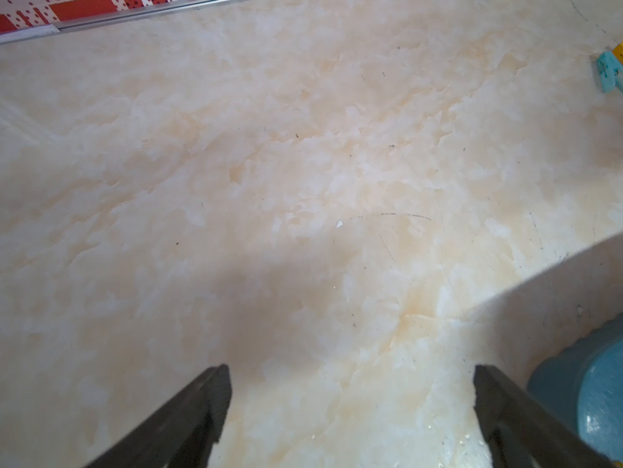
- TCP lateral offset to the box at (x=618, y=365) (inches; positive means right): 8.5
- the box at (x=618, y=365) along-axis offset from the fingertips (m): 0.080
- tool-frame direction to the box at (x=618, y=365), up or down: down
